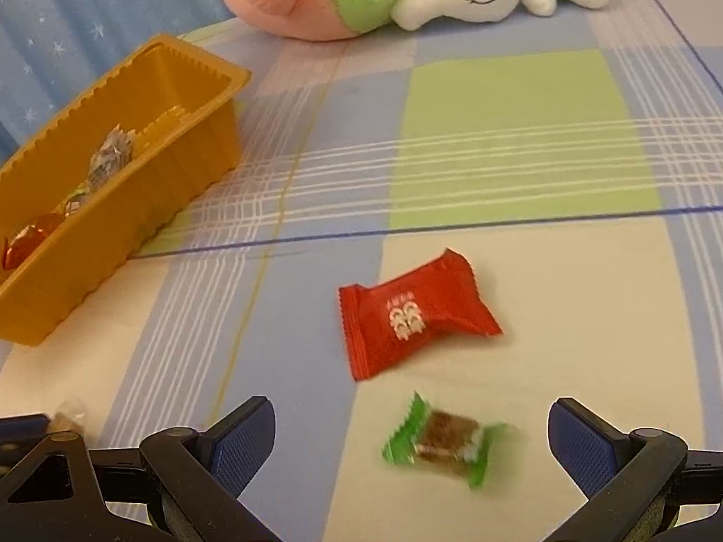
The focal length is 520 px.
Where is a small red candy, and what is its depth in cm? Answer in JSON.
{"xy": [392, 319], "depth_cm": 21.8}
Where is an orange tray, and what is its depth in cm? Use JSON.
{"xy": [56, 272], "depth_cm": 28.1}
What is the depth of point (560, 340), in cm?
21.5
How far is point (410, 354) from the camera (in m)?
0.23
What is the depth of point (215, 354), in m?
0.26
